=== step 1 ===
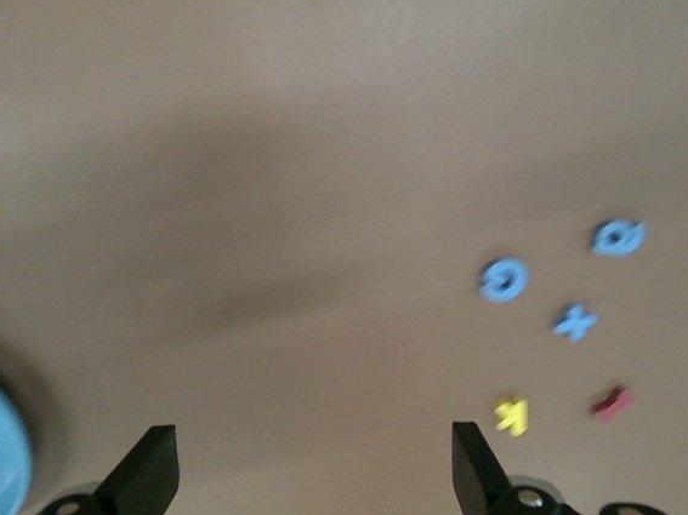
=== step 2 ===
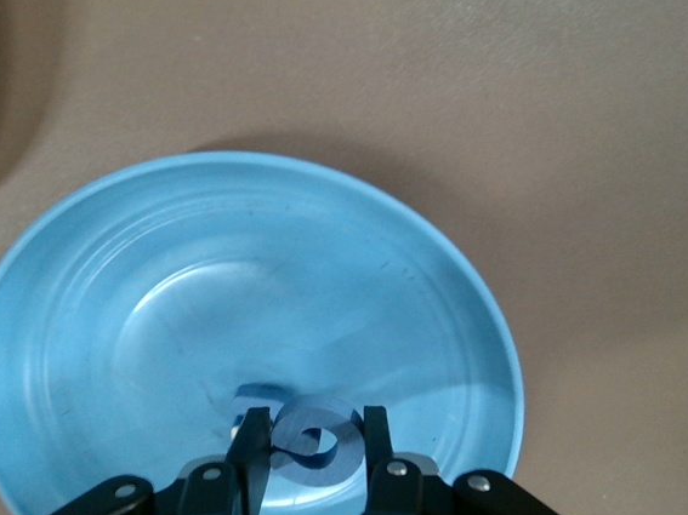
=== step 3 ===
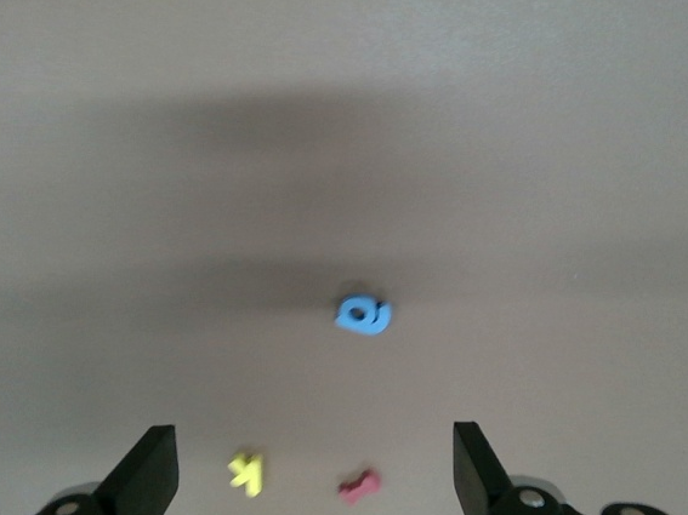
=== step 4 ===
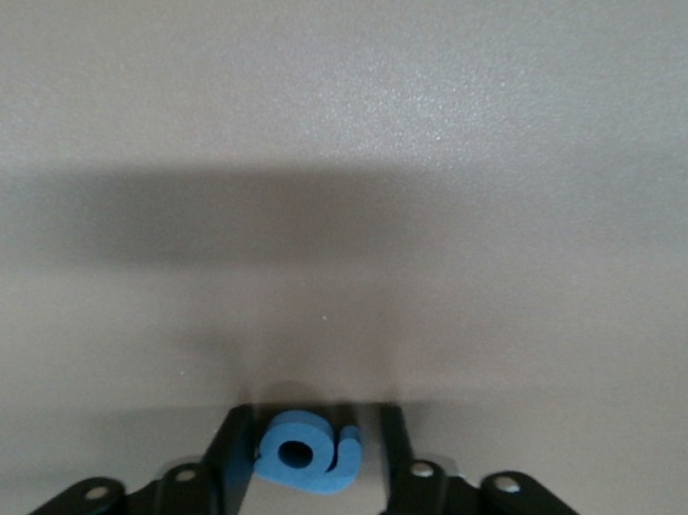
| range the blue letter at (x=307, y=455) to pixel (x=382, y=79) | 12 cm |
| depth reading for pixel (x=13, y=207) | 14 cm |
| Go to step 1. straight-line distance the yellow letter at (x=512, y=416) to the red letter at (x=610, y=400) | 9 cm |
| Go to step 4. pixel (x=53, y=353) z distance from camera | 15 cm |
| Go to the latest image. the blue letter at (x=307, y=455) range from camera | 15 cm |
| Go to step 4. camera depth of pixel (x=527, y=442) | 16 cm |
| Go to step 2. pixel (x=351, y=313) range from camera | 18 cm |
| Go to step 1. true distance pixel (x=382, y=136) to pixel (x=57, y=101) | 20 cm |
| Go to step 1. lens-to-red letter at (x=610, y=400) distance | 39 cm |
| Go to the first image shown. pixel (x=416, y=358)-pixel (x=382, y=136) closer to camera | Pixel (x=382, y=136) |
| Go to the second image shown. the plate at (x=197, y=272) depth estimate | 17 cm |
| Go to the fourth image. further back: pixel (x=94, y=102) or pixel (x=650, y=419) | Pixel (x=650, y=419) |
